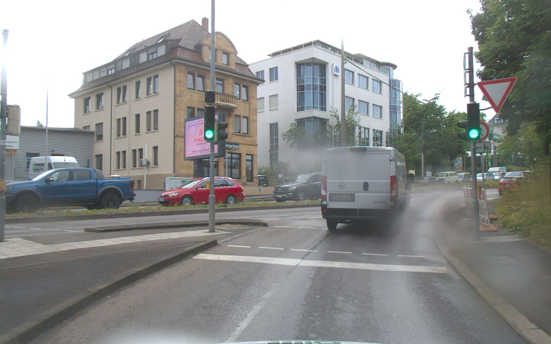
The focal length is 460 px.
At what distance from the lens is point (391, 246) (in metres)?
9.90

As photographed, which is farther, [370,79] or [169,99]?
[370,79]

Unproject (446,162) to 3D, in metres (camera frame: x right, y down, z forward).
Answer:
(25.27, -0.91, 70.15)

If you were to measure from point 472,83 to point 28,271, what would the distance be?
31.8 feet

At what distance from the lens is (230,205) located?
67.8ft

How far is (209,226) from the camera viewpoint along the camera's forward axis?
12552 millimetres

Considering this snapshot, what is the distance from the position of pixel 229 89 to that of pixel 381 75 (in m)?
29.2

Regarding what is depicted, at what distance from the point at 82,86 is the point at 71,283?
5467cm

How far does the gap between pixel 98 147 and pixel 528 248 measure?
48.9 m

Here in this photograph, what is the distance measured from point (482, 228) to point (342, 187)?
380 centimetres

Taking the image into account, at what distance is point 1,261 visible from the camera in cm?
766

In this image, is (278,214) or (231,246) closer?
(231,246)

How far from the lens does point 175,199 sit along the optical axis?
21.8 m

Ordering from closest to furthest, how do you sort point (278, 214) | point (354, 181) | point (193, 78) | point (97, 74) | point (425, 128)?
point (354, 181), point (278, 214), point (193, 78), point (97, 74), point (425, 128)

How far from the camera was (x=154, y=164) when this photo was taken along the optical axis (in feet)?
143

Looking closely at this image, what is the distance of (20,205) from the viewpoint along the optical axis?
17.2 meters

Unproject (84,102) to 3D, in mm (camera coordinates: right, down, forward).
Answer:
(-22590, -7331, 53576)

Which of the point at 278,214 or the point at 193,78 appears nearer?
the point at 278,214

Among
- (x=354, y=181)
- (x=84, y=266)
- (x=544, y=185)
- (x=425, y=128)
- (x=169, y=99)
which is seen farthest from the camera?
(x=425, y=128)

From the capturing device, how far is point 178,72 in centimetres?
4131

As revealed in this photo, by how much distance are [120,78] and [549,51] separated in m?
39.8

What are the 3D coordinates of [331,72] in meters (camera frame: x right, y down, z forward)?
(6.44, -11.48, 57.53)

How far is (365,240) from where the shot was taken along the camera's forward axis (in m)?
10.6
